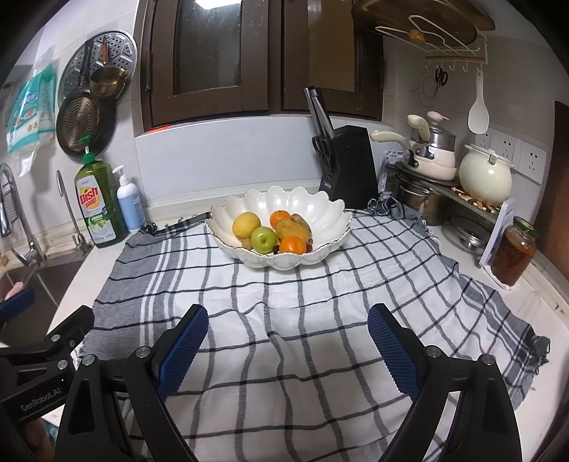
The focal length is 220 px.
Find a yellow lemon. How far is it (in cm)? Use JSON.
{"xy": [245, 223], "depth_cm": 41.9}
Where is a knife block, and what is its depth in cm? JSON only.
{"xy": [346, 164], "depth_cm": 50.1}
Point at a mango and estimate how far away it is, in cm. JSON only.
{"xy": [293, 227], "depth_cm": 41.6}
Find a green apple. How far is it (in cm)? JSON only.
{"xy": [263, 238], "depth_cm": 39.1}
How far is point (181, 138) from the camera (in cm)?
47.0
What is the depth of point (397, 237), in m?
0.474
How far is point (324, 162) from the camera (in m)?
0.541
